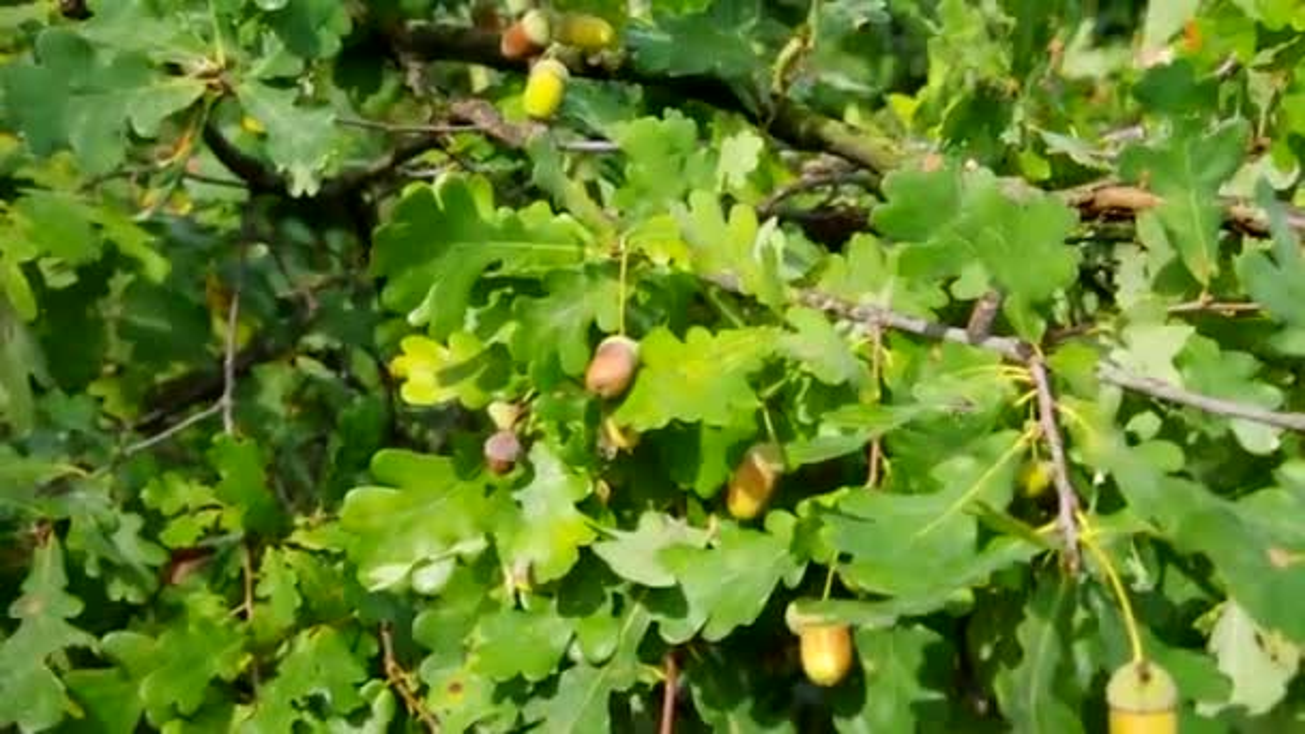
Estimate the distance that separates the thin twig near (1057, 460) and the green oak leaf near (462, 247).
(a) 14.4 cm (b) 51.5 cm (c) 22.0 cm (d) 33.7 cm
c
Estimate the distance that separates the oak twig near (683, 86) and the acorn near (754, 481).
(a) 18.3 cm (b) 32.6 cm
b
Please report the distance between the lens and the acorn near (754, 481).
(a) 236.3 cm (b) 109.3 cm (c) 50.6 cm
b
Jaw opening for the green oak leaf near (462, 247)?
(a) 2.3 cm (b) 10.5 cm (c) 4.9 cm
c
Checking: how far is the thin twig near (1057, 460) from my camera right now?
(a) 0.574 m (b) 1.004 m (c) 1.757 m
b
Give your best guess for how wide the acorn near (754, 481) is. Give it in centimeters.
1.4 cm.
